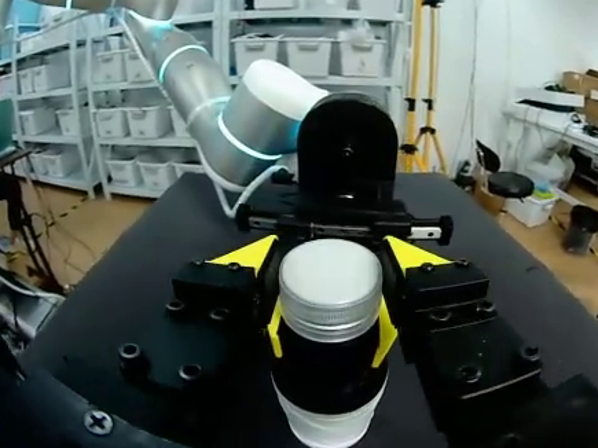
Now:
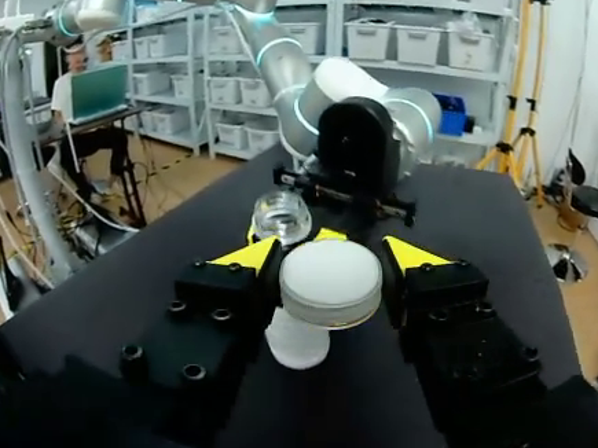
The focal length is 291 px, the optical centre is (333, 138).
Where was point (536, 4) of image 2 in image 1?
[427, 8]
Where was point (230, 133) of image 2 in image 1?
[122, 170]
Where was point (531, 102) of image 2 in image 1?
[428, 101]
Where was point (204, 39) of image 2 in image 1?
[87, 67]
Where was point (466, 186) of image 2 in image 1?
[400, 190]
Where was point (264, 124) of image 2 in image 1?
[156, 156]
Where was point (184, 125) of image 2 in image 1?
[75, 166]
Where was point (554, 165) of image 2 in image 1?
[457, 158]
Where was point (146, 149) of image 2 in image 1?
[41, 196]
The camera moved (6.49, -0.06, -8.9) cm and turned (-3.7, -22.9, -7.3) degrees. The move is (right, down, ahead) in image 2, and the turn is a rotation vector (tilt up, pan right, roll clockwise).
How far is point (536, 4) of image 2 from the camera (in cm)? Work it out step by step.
Match in image 1: (427, 8)
Lens distortion: too large to triangulate
Estimated depth ≈ 158.0 cm
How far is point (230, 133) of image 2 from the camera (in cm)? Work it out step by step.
Match in image 1: (122, 170)
Lens distortion: too large to triangulate
Estimated depth ≈ 227.0 cm
